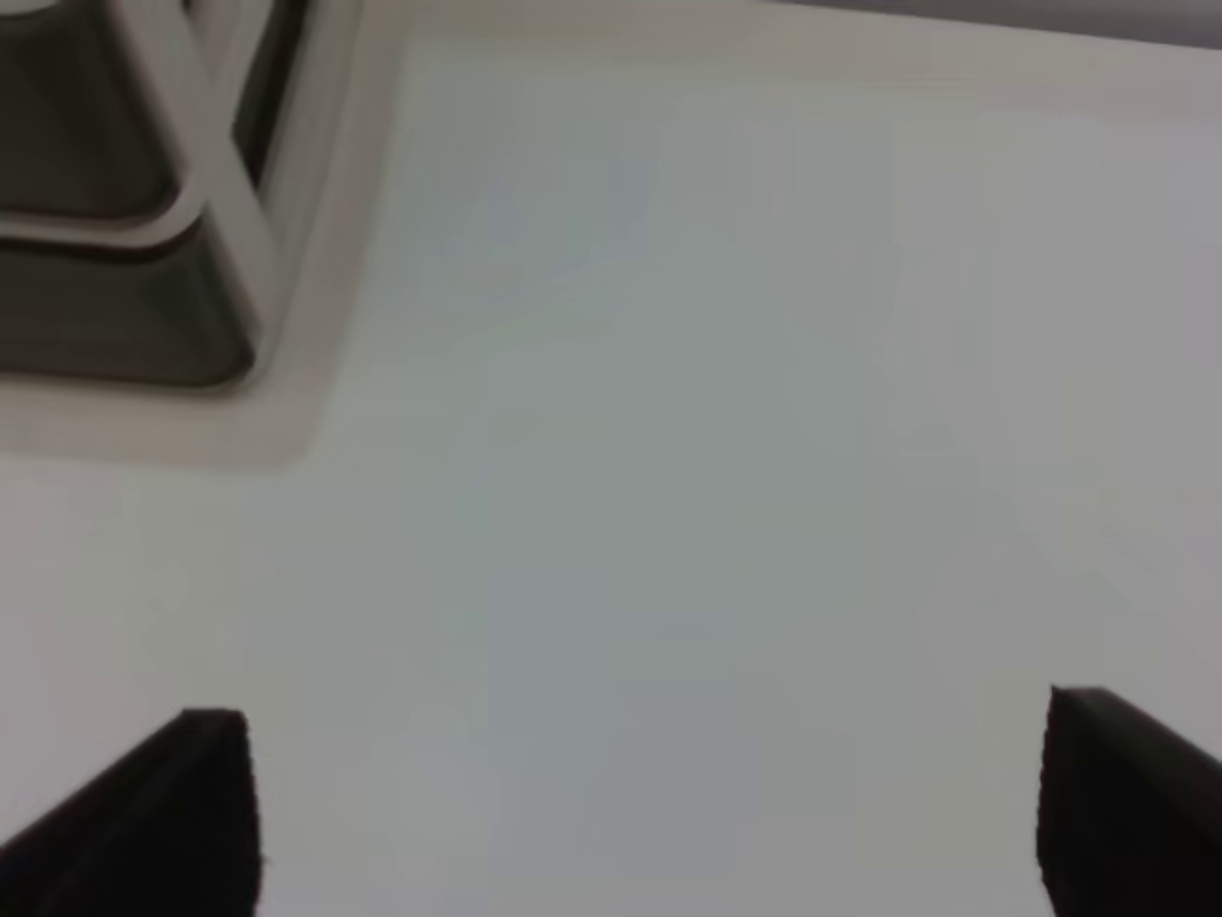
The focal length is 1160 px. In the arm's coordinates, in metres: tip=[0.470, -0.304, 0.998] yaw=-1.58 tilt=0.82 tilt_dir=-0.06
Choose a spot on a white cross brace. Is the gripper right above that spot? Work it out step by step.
White cross brace: at (201, 153)
Spot straight below the gripper: (550, 908)
Gap right in the picture ≈ -0.106 m
Gap up in the picture ≈ 0.198 m
Picture right, in the arm's axes = (cos(yaw), sin(yaw)) = (cos(-1.58), sin(-1.58)) = (-0.009, -1.000)
Picture up, in the arm's axes = (-sin(yaw), cos(yaw)) = (1.000, -0.009)
Move = gap right × picture right + gap up × picture up = -0.106 × (-0.009, -1.000) + 0.198 × (1.000, -0.009) = (0.199, 0.104) m
Goal = tip + move = (0.470, -0.304) + (0.199, 0.104) = (0.669, -0.200) m
Length of the move = √(0.199² + 0.104²) = 0.225 m
Lined up (within 0.02 m)? 0.225 ≥ 0.02, so no
